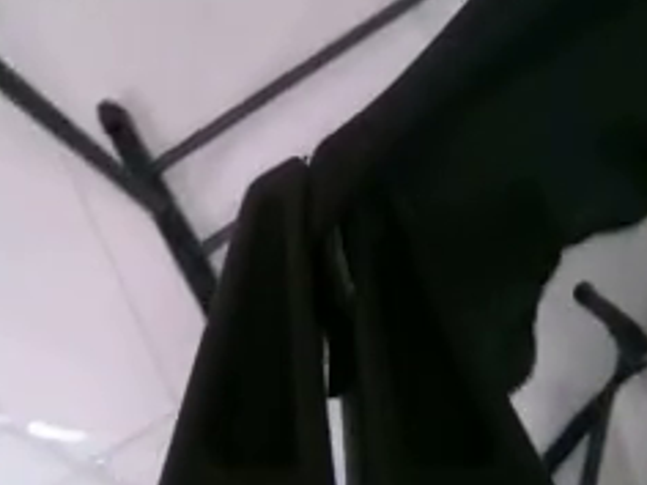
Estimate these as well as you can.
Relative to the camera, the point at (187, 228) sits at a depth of 114.7 cm.
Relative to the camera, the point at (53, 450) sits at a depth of 110.9 cm.
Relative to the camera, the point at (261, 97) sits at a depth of 120.4 cm.
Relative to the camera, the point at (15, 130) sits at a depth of 128.1 cm.
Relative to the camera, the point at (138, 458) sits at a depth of 108.2 cm.
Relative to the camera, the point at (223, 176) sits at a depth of 117.9 cm.
